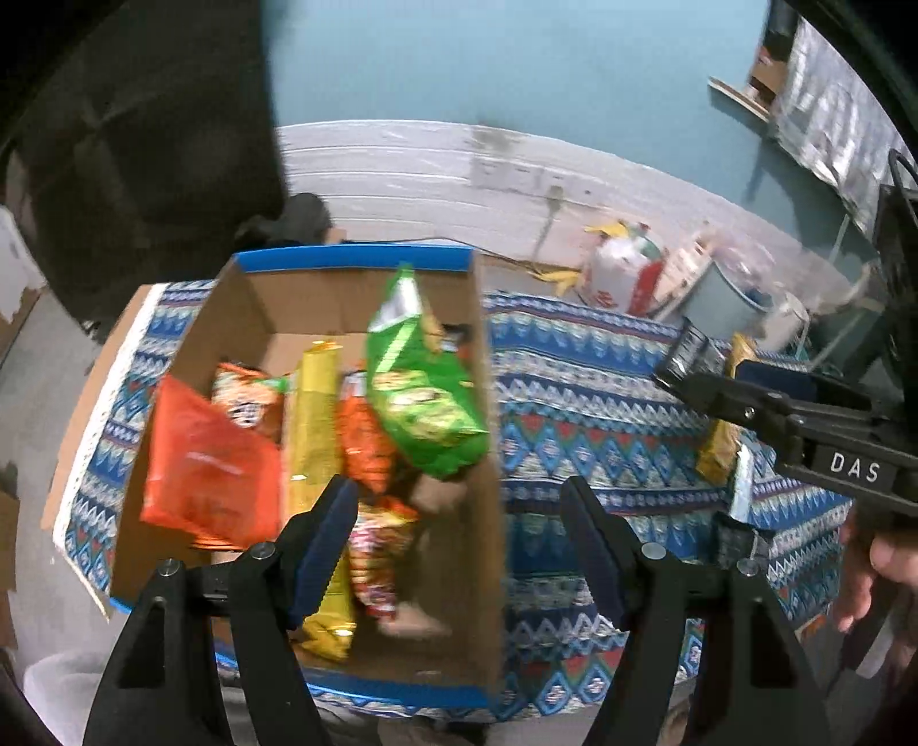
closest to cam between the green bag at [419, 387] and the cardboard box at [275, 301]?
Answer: The green bag
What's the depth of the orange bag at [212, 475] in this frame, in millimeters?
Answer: 160mm
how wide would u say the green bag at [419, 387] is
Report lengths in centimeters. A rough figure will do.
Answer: 6cm
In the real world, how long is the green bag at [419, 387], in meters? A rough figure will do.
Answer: 0.11m
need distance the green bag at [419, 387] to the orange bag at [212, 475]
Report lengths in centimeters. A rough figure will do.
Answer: 14cm
